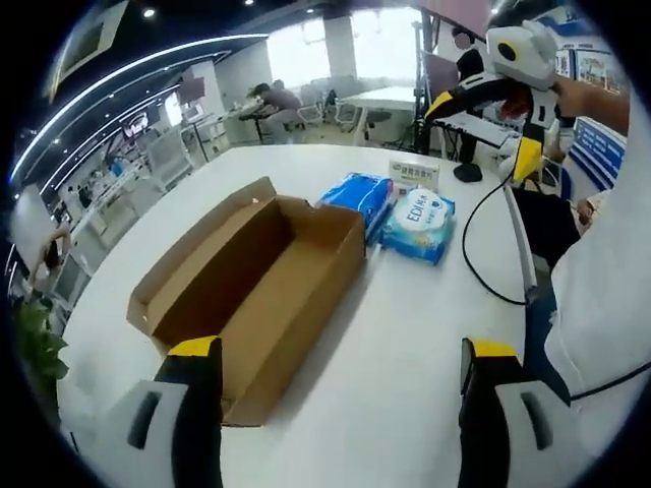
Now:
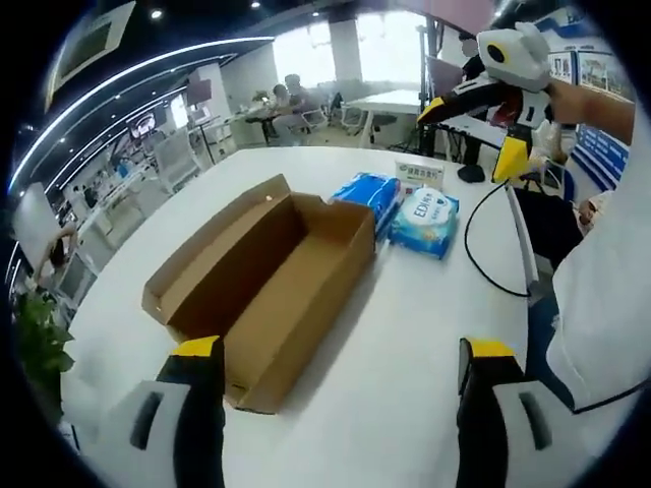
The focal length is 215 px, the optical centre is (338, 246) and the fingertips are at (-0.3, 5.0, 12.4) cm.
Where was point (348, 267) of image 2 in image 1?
[336, 275]
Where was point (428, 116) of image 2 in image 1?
[436, 111]
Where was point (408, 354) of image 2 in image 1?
[400, 362]
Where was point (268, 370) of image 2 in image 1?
[255, 380]
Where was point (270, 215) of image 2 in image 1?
[255, 219]
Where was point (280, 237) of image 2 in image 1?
[265, 242]
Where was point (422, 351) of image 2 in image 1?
[415, 359]
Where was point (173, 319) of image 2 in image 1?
[158, 329]
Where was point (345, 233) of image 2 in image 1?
[333, 238]
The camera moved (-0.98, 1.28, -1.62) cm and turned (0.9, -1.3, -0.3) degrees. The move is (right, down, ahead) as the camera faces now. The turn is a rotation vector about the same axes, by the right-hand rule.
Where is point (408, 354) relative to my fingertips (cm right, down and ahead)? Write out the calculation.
In image 1: (400, 362)
Lens distortion: too large to triangulate
Depth ≈ 23.4 cm
Right of the camera ≈ 8.8 cm
Down from the camera ≈ 13.4 cm
From the fingertips = (right, down, depth) - fingertips = (8.8, 13.4, 23.4) - (-0.3, 5.0, 12.4) = (9.1, 8.4, 11.0) cm
If I closed now, would that point be between the fingertips? no
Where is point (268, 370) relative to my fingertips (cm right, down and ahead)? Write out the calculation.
In image 1: (255, 380)
Lens distortion: too large to triangulate
Depth ≈ 16.5 cm
Right of the camera ≈ -6.4 cm
Down from the camera ≈ 11.3 cm
From the fingertips = (right, down, depth) - fingertips = (-6.4, 11.3, 16.5) - (-0.3, 5.0, 12.4) = (-6.1, 6.3, 4.1) cm
If I closed now, would that point be between the fingertips? no
